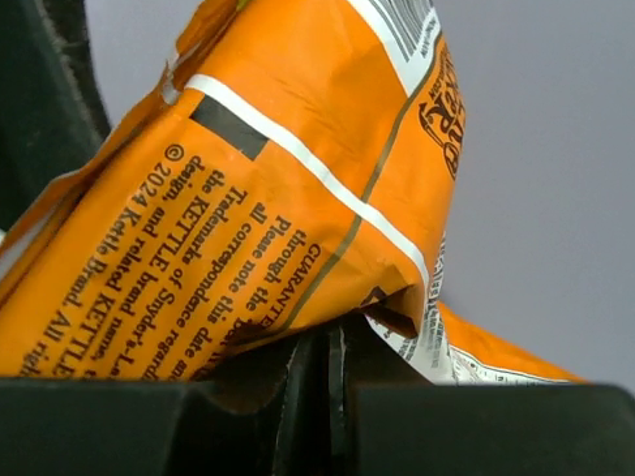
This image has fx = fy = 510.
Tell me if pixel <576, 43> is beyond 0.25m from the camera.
Yep.

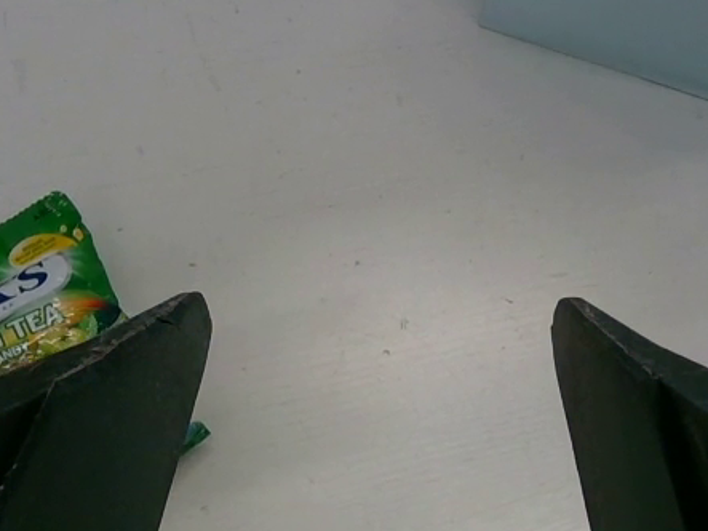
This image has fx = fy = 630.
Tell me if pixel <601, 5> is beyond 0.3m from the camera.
Yep.

